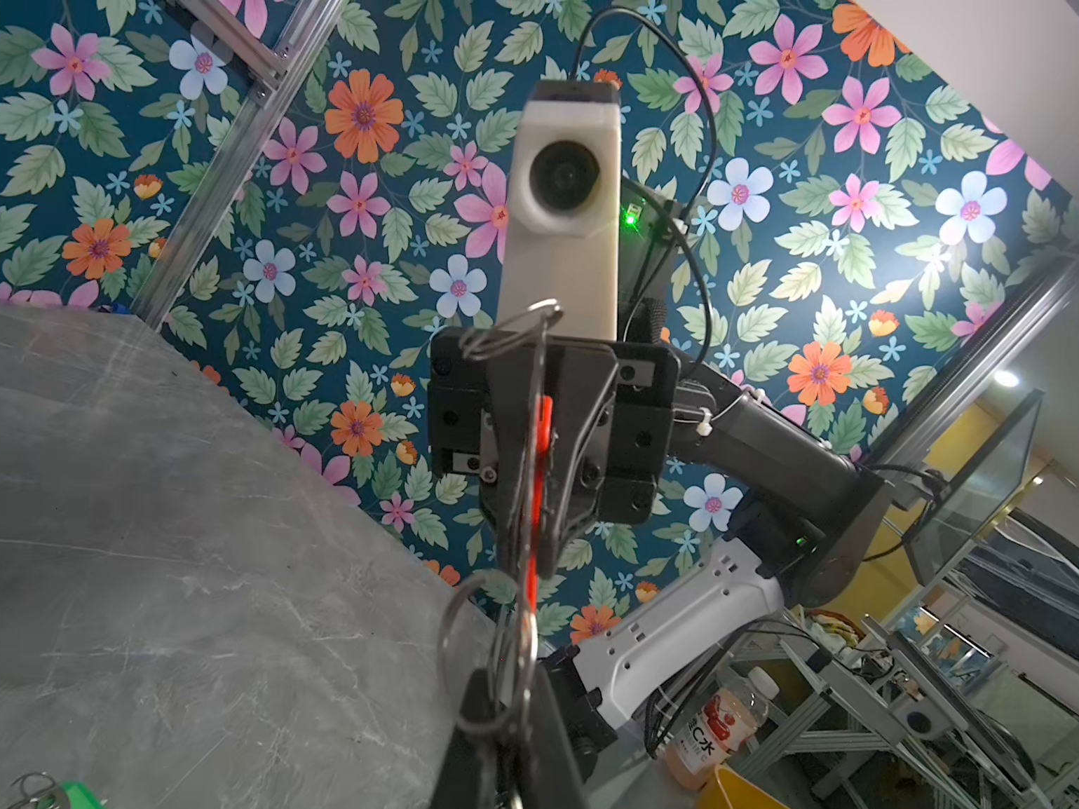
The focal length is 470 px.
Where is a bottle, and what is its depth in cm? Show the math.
Position in the image: (733, 714)
Opposite edges: (681, 784), (761, 669)
Size in the image = sqrt((761 - 681)^2 + (784 - 669)^2) = 140 px
Real size: about 19.7 cm
Depth = focal length * real size / size in the image = 470 * 19.7 / 140 = 66.1 cm
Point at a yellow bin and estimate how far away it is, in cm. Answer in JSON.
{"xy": [747, 801], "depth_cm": 70.9}
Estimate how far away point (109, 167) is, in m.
0.582
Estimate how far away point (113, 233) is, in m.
0.638
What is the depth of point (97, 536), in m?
0.402
